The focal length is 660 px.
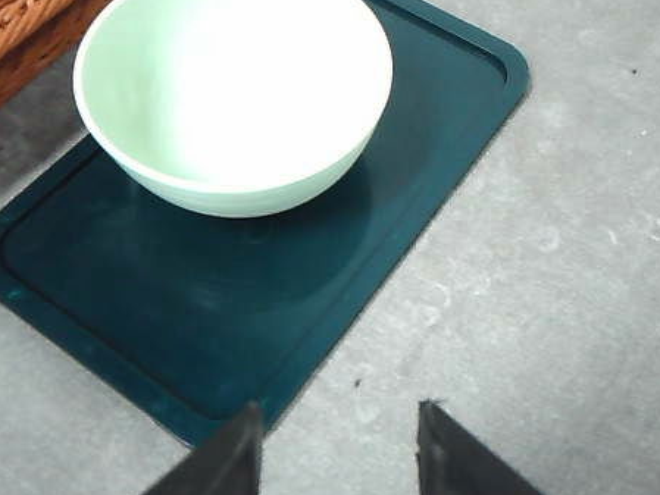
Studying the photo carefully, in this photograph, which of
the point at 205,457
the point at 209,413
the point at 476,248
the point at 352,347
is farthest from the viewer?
the point at 476,248

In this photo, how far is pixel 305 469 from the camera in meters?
0.266

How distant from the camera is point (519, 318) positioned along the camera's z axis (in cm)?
30.0

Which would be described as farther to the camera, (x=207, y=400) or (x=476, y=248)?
(x=476, y=248)

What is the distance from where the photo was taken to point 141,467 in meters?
0.265

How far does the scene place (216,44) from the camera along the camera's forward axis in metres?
0.333

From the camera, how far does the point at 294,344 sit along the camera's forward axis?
28.7cm

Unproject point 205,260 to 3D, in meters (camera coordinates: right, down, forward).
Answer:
(-0.058, 0.006, 0.307)

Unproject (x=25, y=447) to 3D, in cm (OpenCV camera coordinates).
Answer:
(-12.2, 8.0, 26.8)

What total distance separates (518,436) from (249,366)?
0.382 feet

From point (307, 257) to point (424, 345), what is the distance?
0.067 metres

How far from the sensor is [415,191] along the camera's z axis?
328 mm

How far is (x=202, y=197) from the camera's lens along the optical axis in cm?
26.1

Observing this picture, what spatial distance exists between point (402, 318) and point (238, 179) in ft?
0.336

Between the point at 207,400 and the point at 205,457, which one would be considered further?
the point at 207,400

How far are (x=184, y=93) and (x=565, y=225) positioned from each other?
0.197 m

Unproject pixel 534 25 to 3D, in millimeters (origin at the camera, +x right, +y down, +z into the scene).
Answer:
(118, -129, 389)

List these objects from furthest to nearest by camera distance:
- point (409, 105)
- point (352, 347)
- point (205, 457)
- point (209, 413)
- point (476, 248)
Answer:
point (409, 105)
point (476, 248)
point (352, 347)
point (209, 413)
point (205, 457)

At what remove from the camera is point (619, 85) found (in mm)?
368

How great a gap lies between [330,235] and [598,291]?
0.419 ft

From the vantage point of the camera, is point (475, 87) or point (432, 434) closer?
point (432, 434)

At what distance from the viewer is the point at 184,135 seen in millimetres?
325

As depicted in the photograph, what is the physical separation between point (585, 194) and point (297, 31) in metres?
0.164
